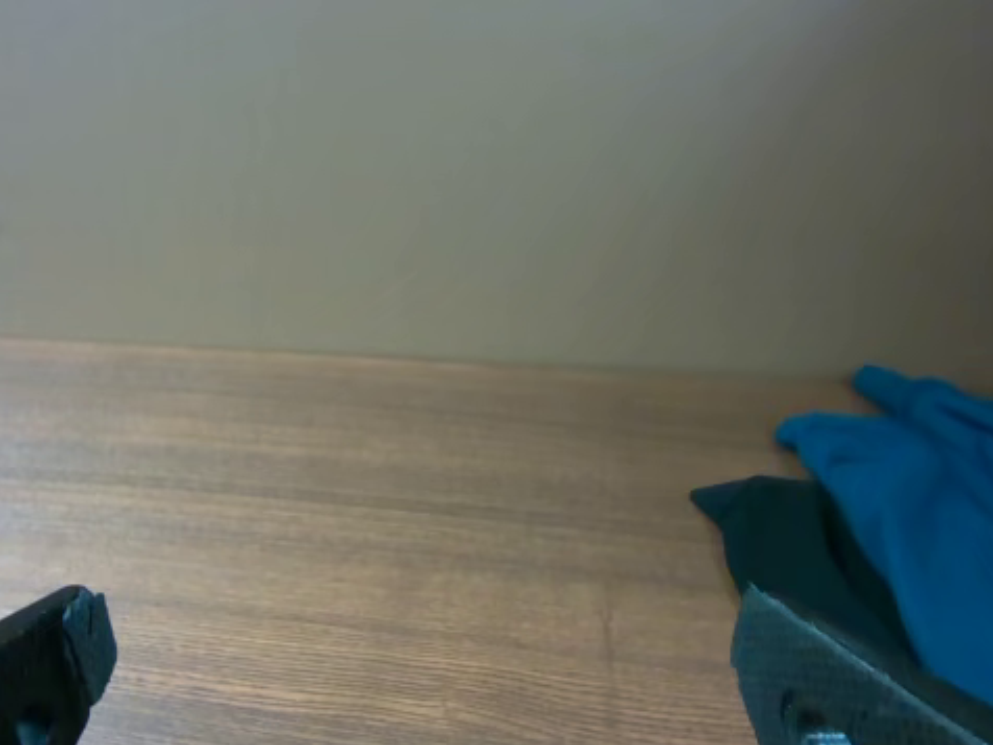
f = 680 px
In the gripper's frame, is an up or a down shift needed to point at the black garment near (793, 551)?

down

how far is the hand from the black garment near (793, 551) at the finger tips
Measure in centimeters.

34.7 cm

